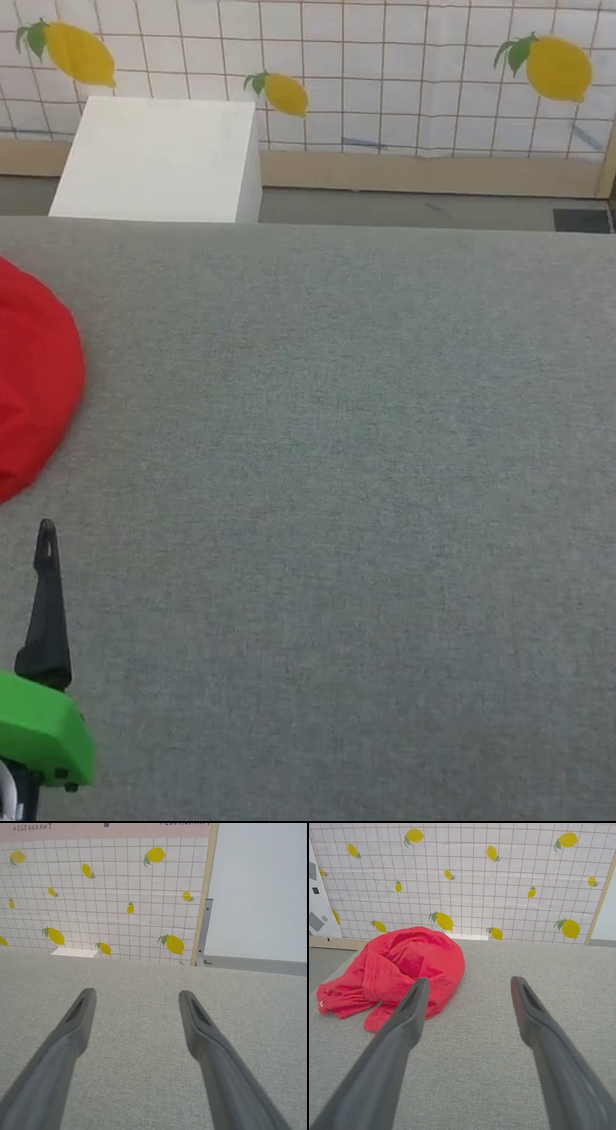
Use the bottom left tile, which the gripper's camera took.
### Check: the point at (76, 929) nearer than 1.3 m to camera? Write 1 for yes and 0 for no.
1

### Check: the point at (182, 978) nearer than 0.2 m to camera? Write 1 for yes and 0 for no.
0

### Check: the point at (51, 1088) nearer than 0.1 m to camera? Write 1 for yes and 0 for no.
1

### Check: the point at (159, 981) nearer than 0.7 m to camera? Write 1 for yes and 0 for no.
1

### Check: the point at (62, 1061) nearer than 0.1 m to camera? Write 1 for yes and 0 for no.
1

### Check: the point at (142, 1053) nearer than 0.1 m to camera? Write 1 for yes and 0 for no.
0

